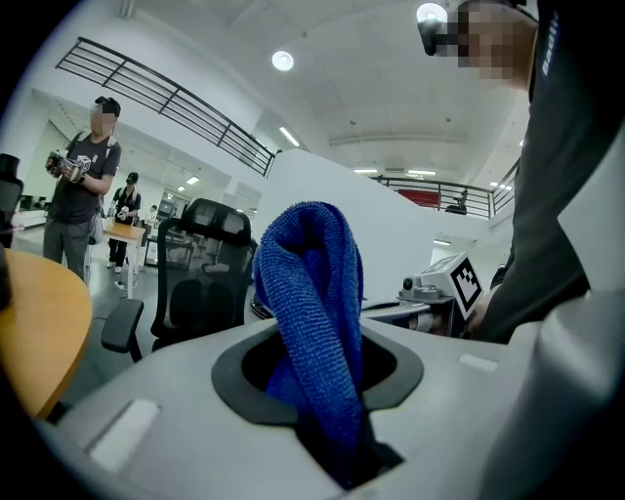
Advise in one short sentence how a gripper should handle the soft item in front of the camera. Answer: Pinch a thick fold firmly so that the soft fabric doesn't slip out.
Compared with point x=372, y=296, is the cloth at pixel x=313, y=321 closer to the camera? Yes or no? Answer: yes
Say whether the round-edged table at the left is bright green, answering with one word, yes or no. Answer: No
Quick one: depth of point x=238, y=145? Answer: 3.1 m
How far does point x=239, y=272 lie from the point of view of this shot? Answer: 0.7 m
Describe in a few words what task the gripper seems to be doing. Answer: Picking up or moving a blue cloth.
